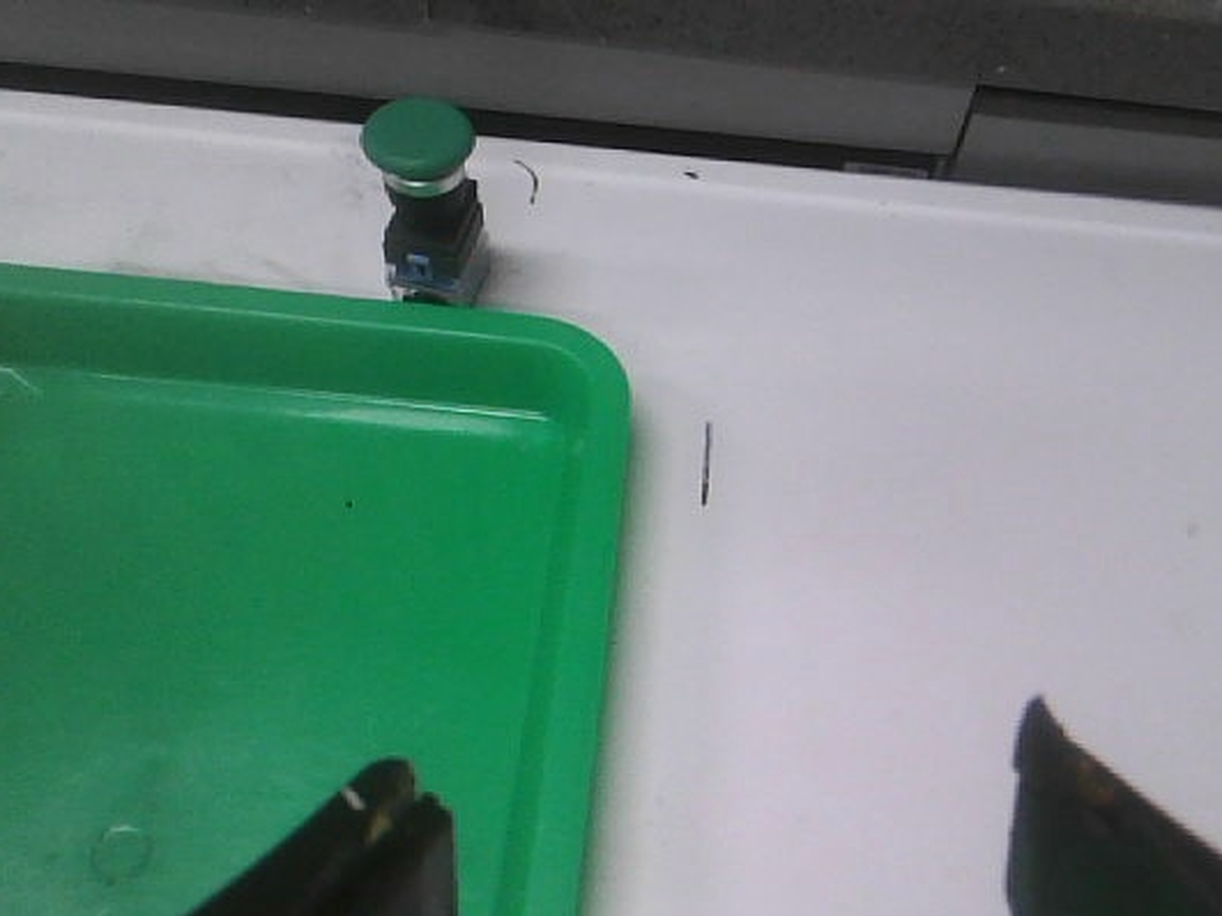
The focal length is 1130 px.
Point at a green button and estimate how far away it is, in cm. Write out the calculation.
Pixel: (415, 139)
Opposite edges: (362, 140), (475, 140)
Apparent size = 475 - 362 = 113 px
Actual size ~ 3.7 cm
Depth = focal length * actual size / apparent size = 1130 * 3.7 / 113 = 37.0 cm
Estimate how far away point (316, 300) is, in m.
0.40
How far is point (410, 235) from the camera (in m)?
0.41
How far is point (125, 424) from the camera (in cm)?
40.1
